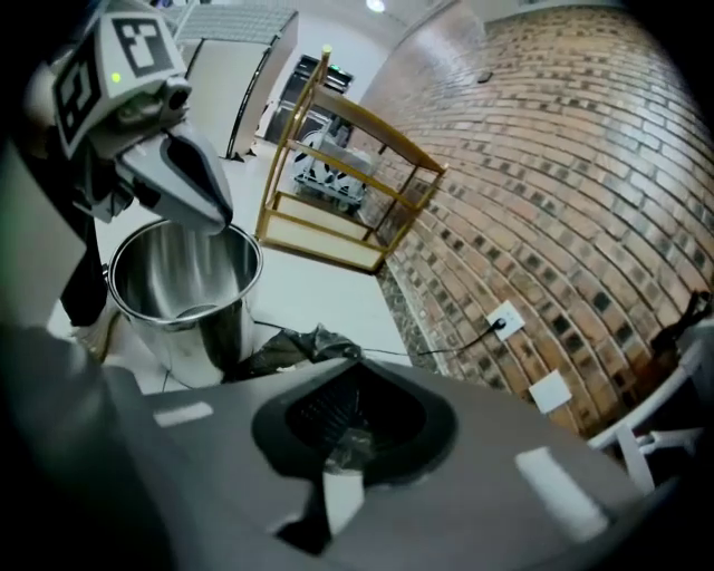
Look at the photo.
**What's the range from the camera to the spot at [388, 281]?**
35.7 inches

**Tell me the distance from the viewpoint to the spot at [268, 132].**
129.4 inches

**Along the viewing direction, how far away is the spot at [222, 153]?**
50.1 inches

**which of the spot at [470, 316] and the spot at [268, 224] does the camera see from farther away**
the spot at [268, 224]

